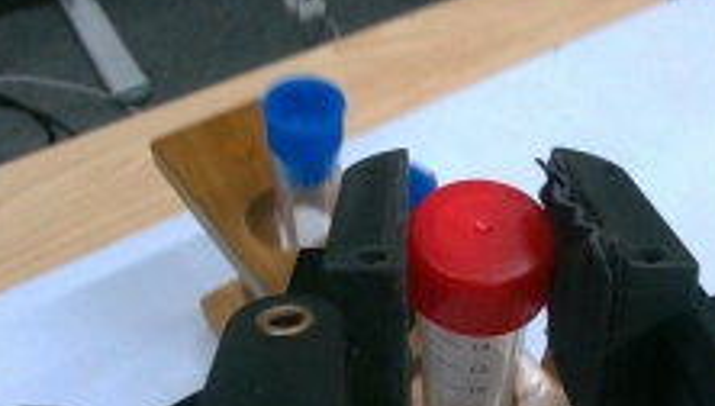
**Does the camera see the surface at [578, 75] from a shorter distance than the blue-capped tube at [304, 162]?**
No.

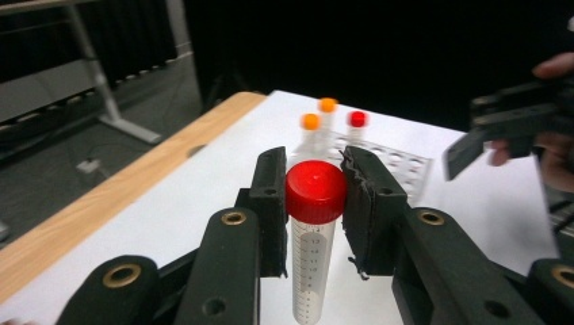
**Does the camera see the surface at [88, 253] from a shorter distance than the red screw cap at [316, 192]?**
No.

